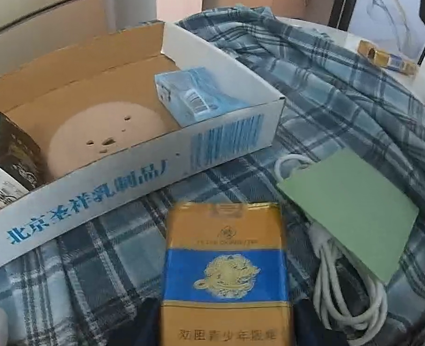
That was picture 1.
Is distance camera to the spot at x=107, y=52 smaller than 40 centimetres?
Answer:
yep
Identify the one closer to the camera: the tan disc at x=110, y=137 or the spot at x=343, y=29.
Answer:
the tan disc at x=110, y=137
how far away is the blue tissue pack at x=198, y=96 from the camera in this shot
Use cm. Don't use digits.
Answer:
eighteen centimetres
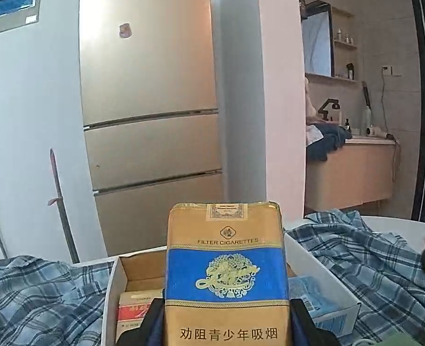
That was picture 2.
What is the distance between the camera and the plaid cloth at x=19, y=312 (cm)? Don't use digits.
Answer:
twenty-five centimetres
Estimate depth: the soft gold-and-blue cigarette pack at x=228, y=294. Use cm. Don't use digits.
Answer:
ten centimetres
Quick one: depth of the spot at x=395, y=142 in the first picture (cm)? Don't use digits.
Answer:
twenty-one centimetres
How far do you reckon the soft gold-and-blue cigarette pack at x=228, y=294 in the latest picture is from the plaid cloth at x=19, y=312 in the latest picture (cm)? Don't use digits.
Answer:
thirty centimetres
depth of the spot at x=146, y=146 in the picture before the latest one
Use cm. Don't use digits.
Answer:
fourteen centimetres
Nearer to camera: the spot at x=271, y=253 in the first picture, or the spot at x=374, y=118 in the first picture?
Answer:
the spot at x=271, y=253 in the first picture
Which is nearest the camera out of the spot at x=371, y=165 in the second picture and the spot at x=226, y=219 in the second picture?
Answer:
the spot at x=226, y=219 in the second picture
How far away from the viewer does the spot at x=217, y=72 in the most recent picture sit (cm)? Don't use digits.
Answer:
one hundred sixty-six centimetres
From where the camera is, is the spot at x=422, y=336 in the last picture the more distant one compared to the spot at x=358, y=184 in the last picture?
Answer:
nope
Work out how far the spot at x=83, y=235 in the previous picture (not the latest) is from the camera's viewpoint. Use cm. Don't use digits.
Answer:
fourteen centimetres
